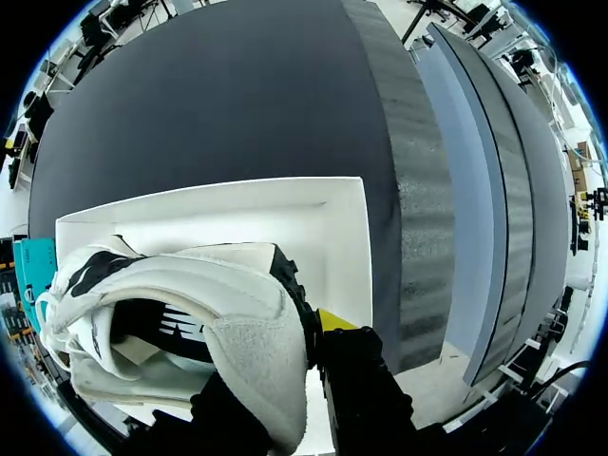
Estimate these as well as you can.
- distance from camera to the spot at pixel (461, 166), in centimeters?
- That's 28.6 cm.
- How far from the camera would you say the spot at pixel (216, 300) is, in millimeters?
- Roughly 67 mm from the viewpoint.
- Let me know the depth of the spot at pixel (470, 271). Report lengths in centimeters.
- I'd say 29.3 cm.
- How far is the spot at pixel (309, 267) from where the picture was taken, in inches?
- Looks like 10.1 in.
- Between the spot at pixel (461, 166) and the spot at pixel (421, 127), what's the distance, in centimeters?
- My estimate is 11.5 cm.
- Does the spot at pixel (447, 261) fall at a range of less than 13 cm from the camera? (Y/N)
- N
